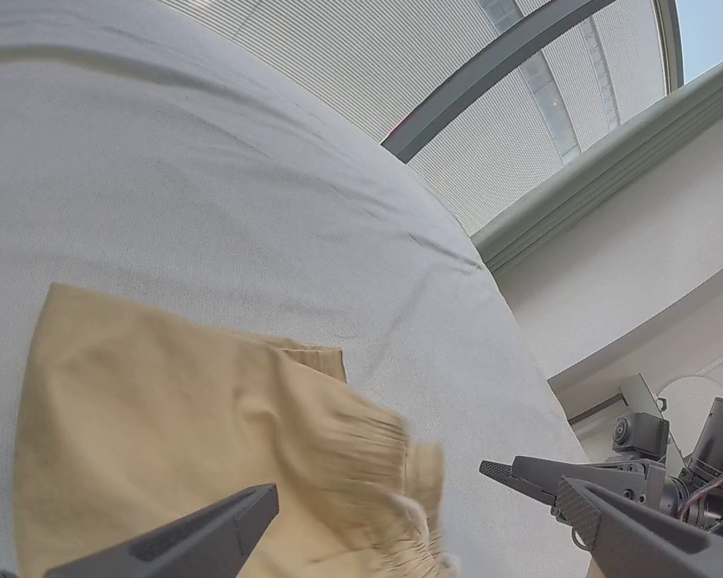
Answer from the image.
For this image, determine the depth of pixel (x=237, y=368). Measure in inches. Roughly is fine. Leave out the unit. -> 7
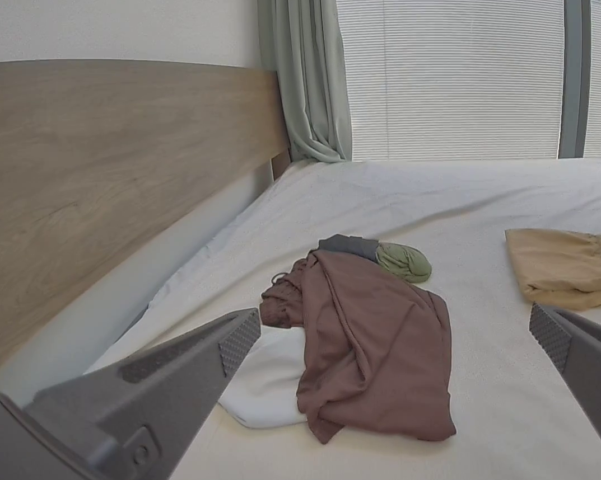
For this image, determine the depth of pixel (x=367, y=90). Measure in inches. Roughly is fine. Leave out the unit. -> 52
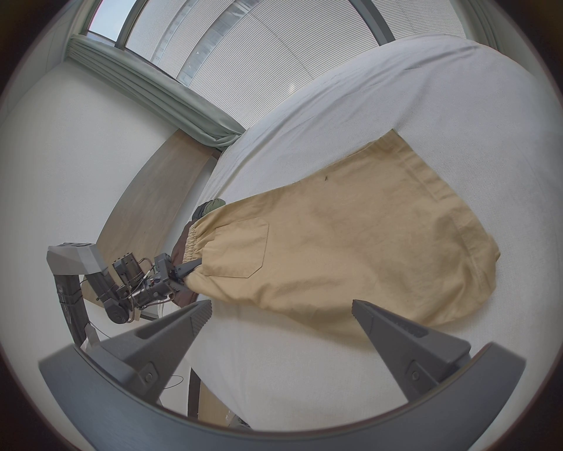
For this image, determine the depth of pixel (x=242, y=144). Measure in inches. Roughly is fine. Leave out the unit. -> 36
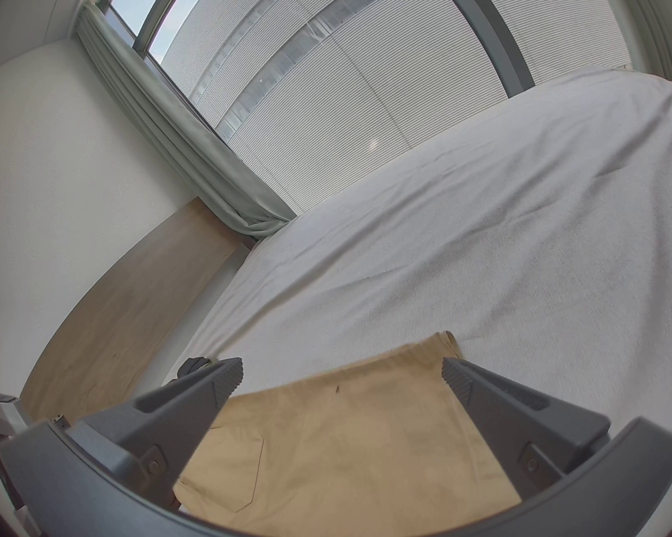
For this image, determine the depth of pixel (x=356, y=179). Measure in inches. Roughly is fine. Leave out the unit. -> 41
